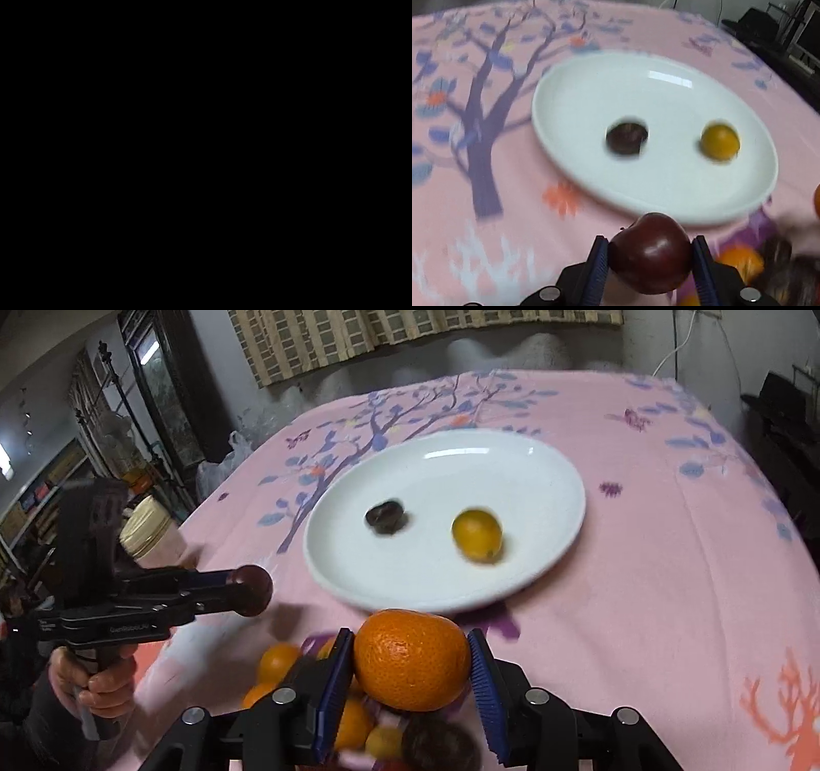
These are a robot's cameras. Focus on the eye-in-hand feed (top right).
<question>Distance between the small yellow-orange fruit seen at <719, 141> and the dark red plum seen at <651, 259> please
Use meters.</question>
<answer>0.176 meters or so.</answer>
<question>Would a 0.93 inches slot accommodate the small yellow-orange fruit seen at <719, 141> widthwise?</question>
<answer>Nope</answer>
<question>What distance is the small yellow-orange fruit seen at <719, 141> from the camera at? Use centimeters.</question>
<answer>It's roughly 25.4 centimeters from the lens.</answer>
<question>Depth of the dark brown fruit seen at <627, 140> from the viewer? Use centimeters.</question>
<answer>Depth: 22.5 centimeters.</answer>
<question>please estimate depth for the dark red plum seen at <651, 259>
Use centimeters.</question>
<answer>It's about 10.6 centimeters away.</answer>
